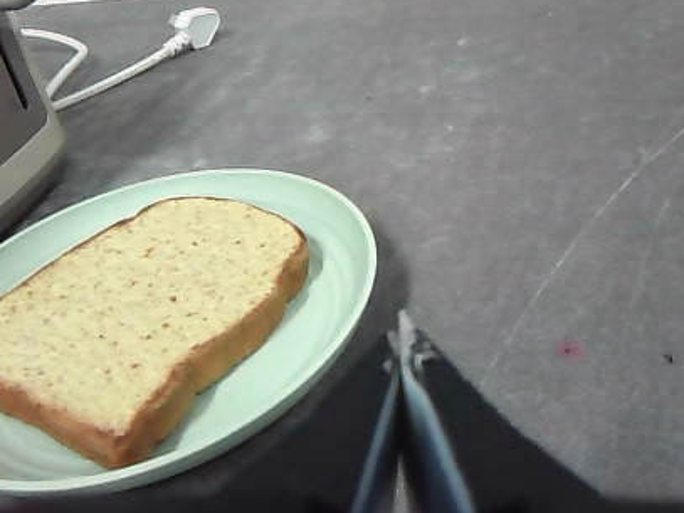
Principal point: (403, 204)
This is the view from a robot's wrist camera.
Question: camera frame is x right, y down, z forward. where is the bread, in cm?
Answer: (-11.8, 5.7, 29.7)

